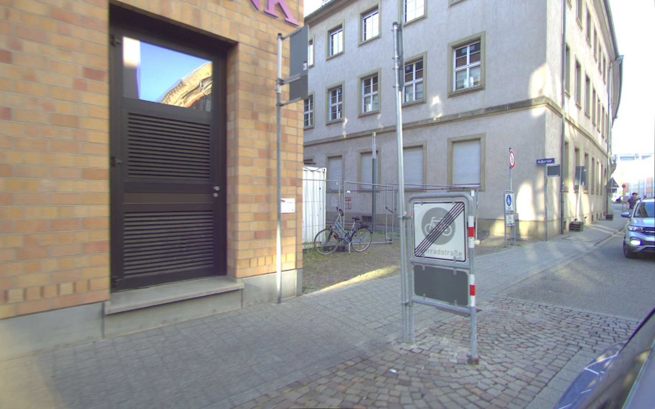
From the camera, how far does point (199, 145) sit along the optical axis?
464 cm

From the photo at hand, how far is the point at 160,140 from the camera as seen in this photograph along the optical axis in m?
4.31

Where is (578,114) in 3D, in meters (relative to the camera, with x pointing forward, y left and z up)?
(16.75, -12.64, 4.10)

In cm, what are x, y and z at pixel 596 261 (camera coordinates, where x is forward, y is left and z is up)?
(829, -669, -143)

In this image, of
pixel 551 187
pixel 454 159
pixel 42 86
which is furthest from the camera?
pixel 454 159

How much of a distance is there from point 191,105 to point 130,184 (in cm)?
126

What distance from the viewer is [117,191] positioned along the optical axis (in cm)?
400

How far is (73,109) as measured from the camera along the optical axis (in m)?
3.44

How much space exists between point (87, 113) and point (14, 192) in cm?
98

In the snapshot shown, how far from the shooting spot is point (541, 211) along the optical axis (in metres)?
12.9

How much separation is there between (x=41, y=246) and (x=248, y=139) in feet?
8.32

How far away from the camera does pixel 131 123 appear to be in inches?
162

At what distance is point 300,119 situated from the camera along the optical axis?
211 inches

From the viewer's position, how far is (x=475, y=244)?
11.0 meters

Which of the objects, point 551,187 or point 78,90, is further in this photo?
point 551,187

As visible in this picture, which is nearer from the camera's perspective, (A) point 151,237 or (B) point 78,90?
(B) point 78,90

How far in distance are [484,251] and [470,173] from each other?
6255 mm

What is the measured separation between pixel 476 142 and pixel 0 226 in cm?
1552

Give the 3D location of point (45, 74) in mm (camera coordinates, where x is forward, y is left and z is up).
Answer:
(3302, 2704, 1187)

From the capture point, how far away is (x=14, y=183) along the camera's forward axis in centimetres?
314

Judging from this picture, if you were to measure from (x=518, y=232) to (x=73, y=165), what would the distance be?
14.5m

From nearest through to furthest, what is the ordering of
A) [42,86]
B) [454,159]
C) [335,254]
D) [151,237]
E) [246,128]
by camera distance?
1. [42,86]
2. [151,237]
3. [246,128]
4. [335,254]
5. [454,159]

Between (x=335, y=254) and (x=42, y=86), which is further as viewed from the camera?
(x=335, y=254)
